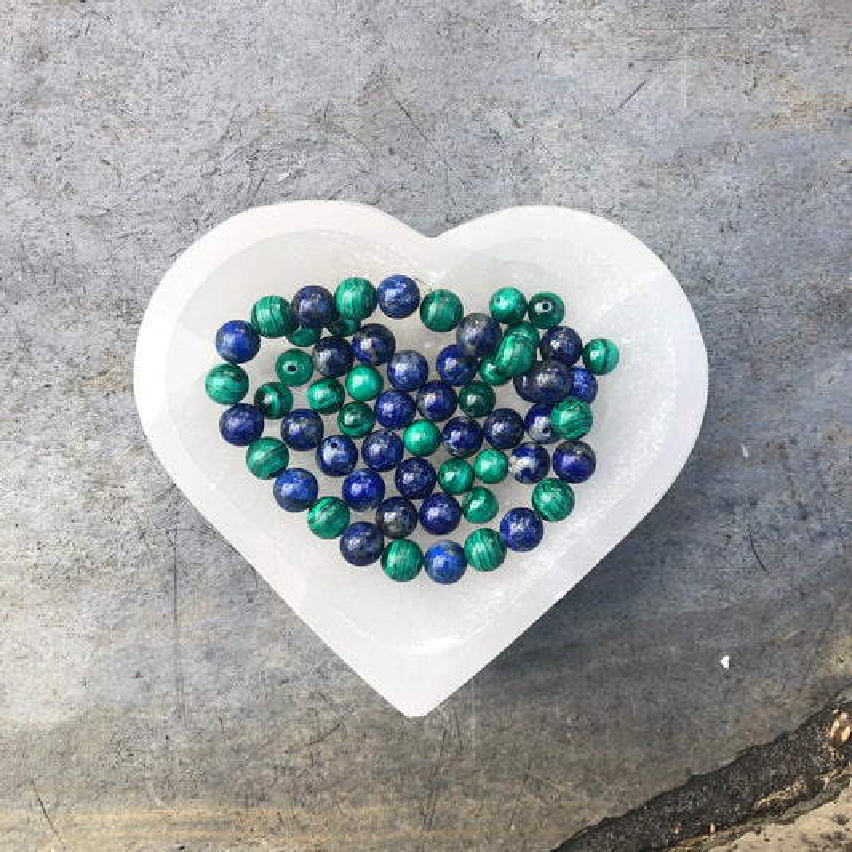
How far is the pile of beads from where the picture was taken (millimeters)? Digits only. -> 220
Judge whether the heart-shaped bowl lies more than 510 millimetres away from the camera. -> No.
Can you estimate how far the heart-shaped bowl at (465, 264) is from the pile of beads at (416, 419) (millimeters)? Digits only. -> 32
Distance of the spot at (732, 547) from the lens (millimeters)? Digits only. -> 241
